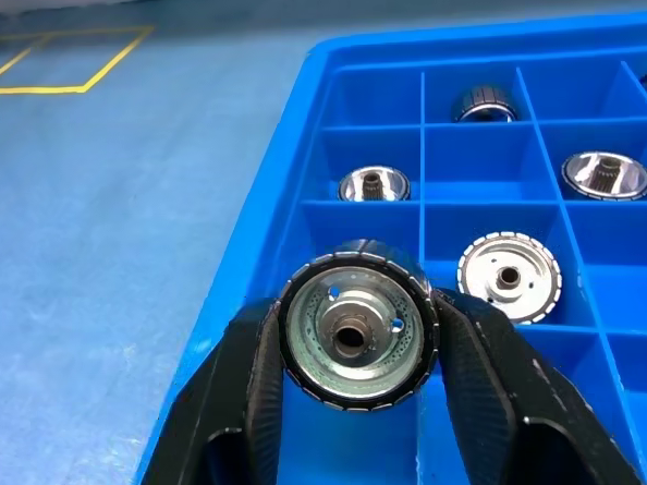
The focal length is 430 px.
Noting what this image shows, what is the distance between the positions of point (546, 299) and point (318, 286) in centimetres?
11.9

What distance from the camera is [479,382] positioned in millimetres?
71

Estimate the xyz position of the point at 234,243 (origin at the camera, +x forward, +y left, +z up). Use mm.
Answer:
(156, 32, -1)

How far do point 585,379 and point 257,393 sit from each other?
0.127 m

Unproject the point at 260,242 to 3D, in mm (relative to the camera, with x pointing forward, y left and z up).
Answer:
(154, 22, 0)

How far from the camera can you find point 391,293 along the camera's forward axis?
9.8 centimetres

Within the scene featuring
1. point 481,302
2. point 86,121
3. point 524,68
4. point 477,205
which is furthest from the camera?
point 86,121

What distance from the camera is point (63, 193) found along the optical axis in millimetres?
346

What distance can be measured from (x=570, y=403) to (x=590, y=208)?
15.1 centimetres

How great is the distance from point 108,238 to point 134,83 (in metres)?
0.253

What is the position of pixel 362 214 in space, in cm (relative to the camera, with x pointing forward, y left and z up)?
(19.8, -1.8, 1.3)

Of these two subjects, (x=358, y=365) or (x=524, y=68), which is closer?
(x=358, y=365)

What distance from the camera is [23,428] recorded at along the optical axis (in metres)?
0.209

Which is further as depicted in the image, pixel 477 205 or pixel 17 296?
pixel 17 296

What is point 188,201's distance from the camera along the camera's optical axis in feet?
1.030

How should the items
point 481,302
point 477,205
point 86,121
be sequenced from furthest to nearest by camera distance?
1. point 86,121
2. point 477,205
3. point 481,302

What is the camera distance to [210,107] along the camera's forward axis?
0.406 m

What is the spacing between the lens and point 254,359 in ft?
0.240

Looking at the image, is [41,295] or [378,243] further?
[41,295]

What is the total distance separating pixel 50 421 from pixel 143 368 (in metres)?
0.050

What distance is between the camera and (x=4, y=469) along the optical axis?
0.197 metres

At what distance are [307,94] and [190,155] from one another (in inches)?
6.41

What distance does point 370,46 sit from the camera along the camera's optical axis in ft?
0.826
